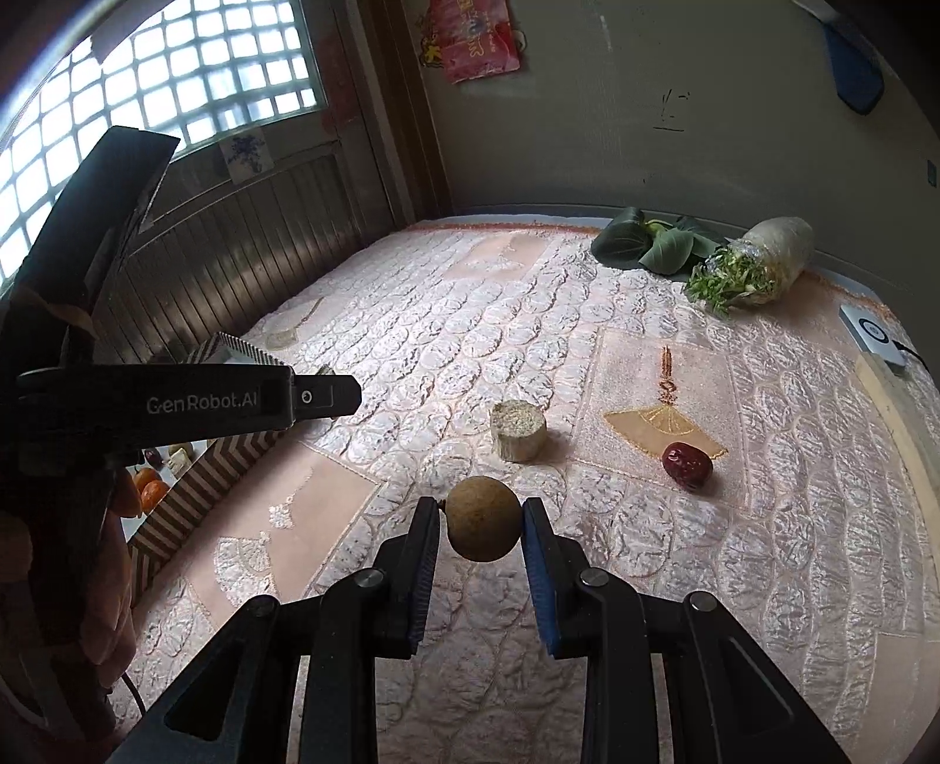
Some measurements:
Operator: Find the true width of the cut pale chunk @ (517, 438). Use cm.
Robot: Something like 2.9 cm.
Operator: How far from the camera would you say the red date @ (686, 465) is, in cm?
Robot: 15.3 cm.
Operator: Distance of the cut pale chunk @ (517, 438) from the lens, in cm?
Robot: Estimated at 18.4 cm.
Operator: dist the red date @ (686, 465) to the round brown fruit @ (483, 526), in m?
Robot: They're about 0.111 m apart.
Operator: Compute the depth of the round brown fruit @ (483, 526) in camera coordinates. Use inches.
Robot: 4.2 in, roughly.
